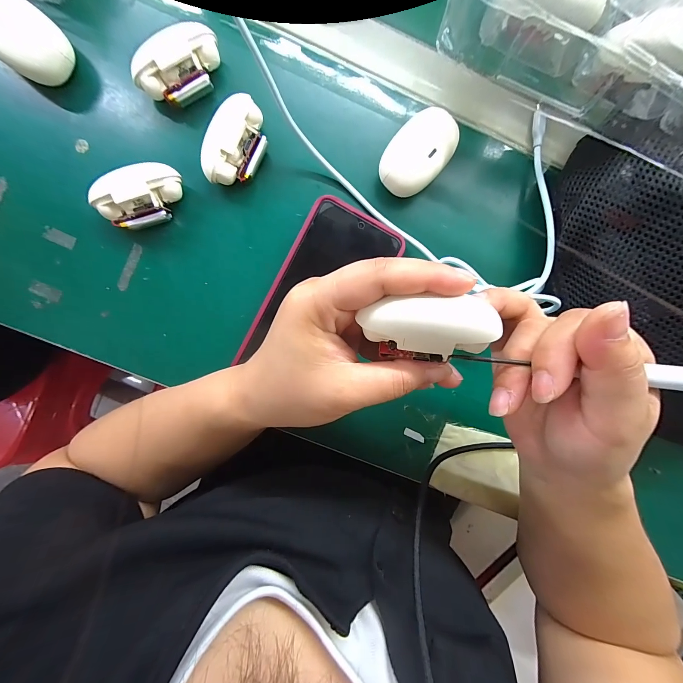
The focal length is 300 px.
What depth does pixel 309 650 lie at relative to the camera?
156 mm

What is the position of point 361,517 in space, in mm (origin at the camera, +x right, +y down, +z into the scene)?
(15, 128, 219)

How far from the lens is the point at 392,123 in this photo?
24.9 centimetres

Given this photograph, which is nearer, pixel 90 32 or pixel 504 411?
pixel 504 411

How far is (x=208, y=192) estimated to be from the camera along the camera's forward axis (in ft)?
0.80

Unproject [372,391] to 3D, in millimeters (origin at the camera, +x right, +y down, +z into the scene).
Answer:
(15, 25, 149)

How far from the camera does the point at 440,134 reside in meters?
0.23

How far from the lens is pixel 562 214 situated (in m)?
0.24

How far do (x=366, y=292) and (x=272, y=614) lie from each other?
0.582 feet

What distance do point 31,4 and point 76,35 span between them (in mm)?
24

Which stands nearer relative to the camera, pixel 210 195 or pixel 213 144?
pixel 213 144

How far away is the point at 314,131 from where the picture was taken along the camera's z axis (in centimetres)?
24.4

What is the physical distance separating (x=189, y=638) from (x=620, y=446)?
8.16 inches

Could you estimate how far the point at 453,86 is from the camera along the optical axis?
0.809 feet

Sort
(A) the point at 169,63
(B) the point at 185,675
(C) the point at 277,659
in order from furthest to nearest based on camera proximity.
(A) the point at 169,63, (C) the point at 277,659, (B) the point at 185,675

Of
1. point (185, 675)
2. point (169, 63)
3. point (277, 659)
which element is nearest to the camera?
point (185, 675)

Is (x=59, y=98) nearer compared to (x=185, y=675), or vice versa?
(x=185, y=675)

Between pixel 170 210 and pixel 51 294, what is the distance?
0.390 feet

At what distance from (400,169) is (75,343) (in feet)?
0.97

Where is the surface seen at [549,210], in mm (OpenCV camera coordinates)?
(167, -106, 242)

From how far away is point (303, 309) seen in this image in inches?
5.55

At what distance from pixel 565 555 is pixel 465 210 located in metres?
0.27

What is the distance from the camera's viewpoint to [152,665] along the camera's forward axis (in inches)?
4.73
